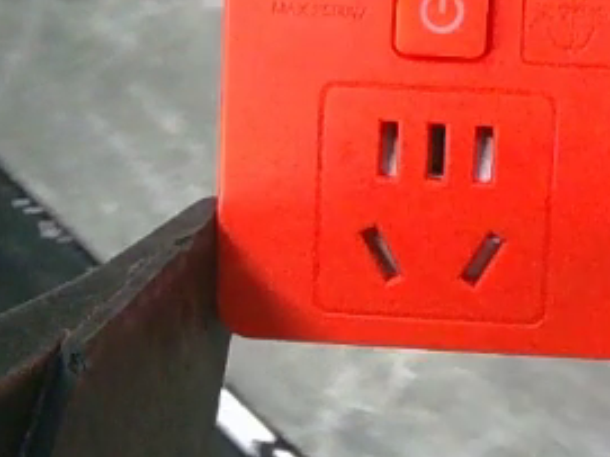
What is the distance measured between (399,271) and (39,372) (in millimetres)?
55

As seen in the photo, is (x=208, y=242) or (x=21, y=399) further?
(x=208, y=242)

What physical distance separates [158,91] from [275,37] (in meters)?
0.16

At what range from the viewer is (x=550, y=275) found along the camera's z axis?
5.04 inches

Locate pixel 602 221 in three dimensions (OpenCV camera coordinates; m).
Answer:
(0.039, -0.001, 0.125)

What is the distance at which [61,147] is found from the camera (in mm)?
317

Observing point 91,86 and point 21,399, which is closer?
point 21,399

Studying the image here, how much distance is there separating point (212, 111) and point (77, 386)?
190 millimetres

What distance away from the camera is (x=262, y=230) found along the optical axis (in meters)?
0.14

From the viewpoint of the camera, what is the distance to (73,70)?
0.31 m

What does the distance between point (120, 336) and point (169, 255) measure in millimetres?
20

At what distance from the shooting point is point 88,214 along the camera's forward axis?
31.6 cm

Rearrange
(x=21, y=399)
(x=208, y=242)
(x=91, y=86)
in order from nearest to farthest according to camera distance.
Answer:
(x=21, y=399)
(x=208, y=242)
(x=91, y=86)

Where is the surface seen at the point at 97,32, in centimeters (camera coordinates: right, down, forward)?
(-6.0, -5.8, 29.7)

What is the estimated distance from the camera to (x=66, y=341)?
0.10 meters

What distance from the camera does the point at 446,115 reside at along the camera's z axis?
127 millimetres

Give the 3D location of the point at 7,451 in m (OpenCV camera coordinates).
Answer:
(-0.022, 0.017, 0.082)

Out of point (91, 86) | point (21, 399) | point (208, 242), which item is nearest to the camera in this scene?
point (21, 399)

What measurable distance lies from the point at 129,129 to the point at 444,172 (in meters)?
0.18

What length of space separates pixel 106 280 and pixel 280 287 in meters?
0.03

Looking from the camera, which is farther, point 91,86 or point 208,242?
point 91,86

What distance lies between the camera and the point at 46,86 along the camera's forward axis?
315mm

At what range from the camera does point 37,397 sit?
8.8cm
